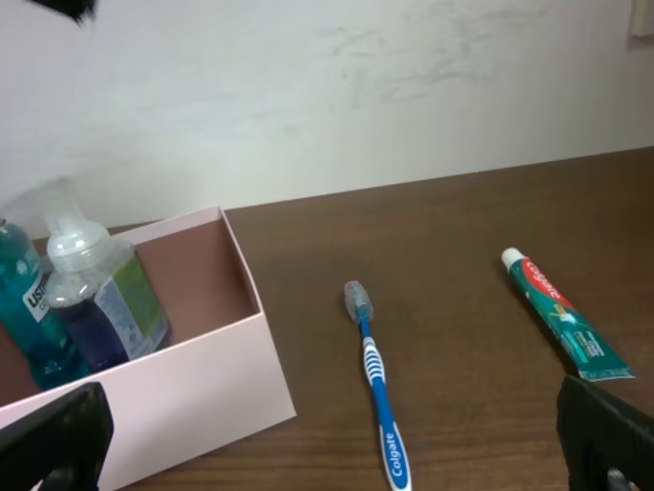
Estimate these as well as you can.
### If the gripper slid straight sideways into the toothpaste tube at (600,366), which side of the toothpaste tube, as the camera sees it, would not take the hit, right or left?
right

### If the image were rotated a full 360 degrees, which side would the toothpaste tube be on, left or right?
right

